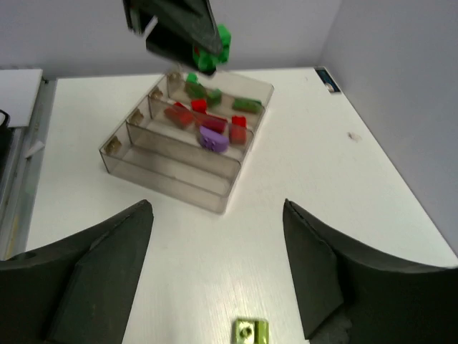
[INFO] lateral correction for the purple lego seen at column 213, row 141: left
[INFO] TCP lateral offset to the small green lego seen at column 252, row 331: 0.037m right
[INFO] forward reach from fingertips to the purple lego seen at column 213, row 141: 0.313m
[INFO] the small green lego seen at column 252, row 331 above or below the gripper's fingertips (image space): below
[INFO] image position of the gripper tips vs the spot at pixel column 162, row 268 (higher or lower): higher
